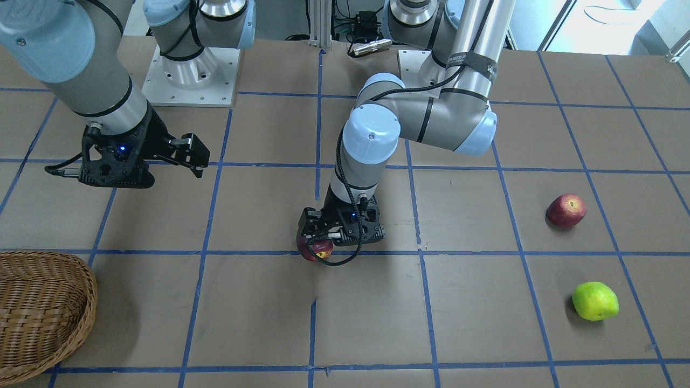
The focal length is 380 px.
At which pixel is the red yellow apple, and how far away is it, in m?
(566, 210), 0.869 m
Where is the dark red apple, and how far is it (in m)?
(321, 249), 0.795 m
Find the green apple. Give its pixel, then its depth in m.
(593, 301), 0.758 m
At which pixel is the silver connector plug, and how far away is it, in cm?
(374, 45), 118.3 cm
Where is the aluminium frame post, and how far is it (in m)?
(320, 10), 1.088 m
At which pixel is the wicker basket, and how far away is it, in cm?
(48, 299), 75.5 cm
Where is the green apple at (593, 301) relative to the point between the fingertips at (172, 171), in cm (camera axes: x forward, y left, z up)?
12.4, -79.2, -25.5
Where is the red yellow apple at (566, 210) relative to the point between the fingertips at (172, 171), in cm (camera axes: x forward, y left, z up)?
23.5, -80.3, -7.5
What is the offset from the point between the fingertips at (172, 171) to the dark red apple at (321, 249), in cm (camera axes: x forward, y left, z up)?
16.1, -24.0, -15.4
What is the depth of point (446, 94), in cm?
59.0
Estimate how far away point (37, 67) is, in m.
0.352
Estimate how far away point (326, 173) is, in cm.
95.9
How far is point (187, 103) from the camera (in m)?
1.045
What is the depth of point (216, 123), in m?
1.028
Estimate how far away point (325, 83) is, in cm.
111.4
